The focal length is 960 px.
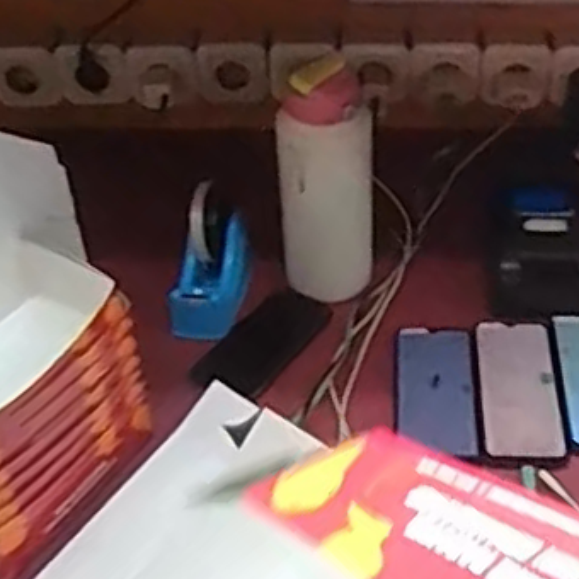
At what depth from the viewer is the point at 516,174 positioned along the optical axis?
1064mm

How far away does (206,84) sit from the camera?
1111mm

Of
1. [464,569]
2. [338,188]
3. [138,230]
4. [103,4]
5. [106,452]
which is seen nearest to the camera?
[464,569]

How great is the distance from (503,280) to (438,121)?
0.689 feet

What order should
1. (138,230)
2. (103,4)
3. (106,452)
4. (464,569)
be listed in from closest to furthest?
(464,569) → (106,452) → (103,4) → (138,230)

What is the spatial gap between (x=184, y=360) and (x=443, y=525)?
0.737 metres

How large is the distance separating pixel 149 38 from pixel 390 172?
314mm

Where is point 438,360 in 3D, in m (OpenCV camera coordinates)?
(0.143, 0.067, 0.921)

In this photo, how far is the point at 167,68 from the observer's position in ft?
3.613

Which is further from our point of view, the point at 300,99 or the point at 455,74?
the point at 455,74

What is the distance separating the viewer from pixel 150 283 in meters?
0.992

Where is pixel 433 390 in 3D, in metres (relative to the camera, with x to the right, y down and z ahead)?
(0.134, 0.093, 0.897)

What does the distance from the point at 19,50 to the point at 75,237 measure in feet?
1.307

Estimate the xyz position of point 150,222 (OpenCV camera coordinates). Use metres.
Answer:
(-0.171, -0.084, 1.207)

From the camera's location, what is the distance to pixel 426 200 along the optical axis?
1027mm

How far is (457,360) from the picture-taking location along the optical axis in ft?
3.015

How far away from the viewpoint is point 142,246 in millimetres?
1223

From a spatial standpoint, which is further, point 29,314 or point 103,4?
point 103,4

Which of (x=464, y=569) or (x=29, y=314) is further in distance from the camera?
(x=29, y=314)

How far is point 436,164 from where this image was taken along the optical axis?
102.4 cm

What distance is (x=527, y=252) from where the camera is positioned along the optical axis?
0.941 meters

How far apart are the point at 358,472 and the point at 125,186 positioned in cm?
88.4

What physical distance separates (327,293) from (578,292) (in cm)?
24.7
